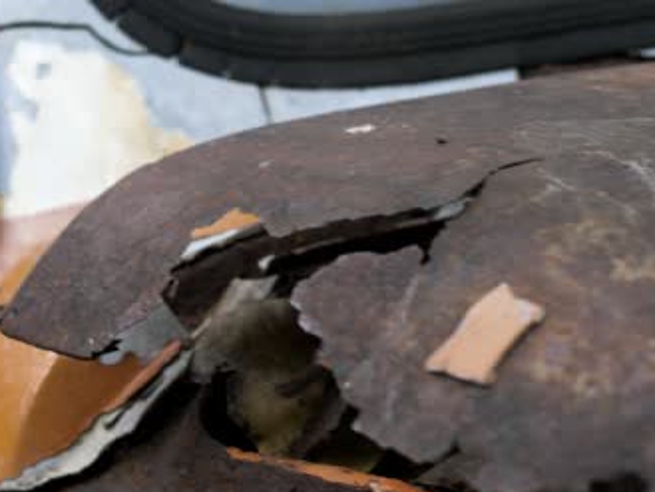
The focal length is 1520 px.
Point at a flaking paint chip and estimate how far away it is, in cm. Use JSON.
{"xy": [484, 335], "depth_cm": 55.5}
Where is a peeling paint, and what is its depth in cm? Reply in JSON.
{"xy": [98, 435], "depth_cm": 69.0}
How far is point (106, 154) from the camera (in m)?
0.878
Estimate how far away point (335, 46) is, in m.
0.918
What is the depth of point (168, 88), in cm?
91.5
